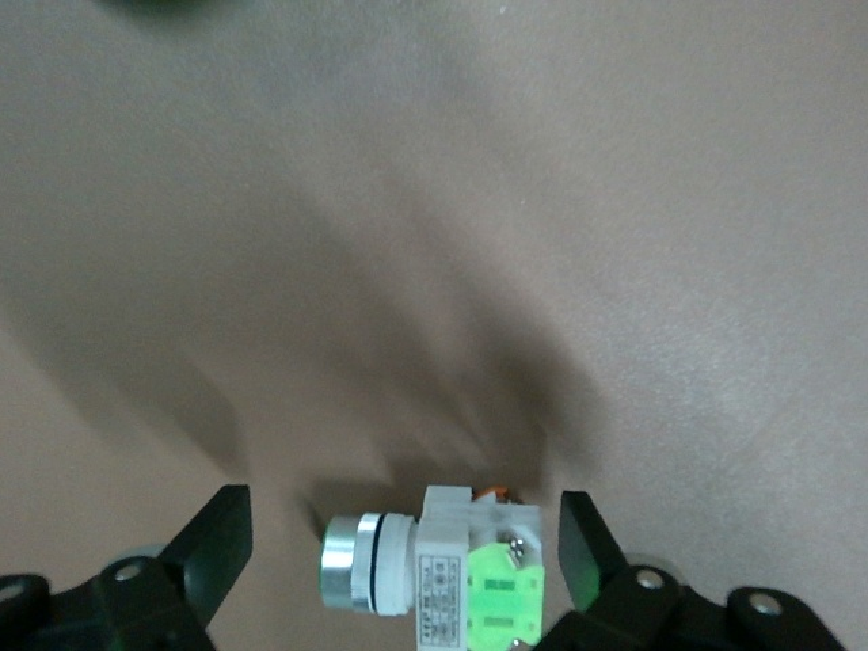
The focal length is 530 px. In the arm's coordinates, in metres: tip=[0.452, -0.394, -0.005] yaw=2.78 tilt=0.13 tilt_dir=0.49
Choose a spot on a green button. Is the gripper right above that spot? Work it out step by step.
Green button: pixel (440, 577)
Spot straight below the gripper: (405, 530)
Error right in the image ≈ 0.014 m
Error up in the image ≈ 0.003 m
Image right, in the arm's axes = (cos(yaw), sin(yaw)) = (cos(2.78), sin(2.78)) = (-0.935, 0.354)
Image up, in the arm's axes = (-sin(yaw), cos(yaw)) = (-0.354, -0.935)
Move = error right × image right + error up × image up = 0.014 × (-0.935, 0.354) + 0.003 × (-0.354, -0.935) = (-0.014, 0.002) m
Target = tip + move = (0.452, -0.394) + (-0.014, 0.002) = (0.438, -0.392) m
Distance to move = √((-0.014)² + 0.002²) = 0.014 m
Lined up (within 0.02 m)? 0.014 < 0.02, so yes
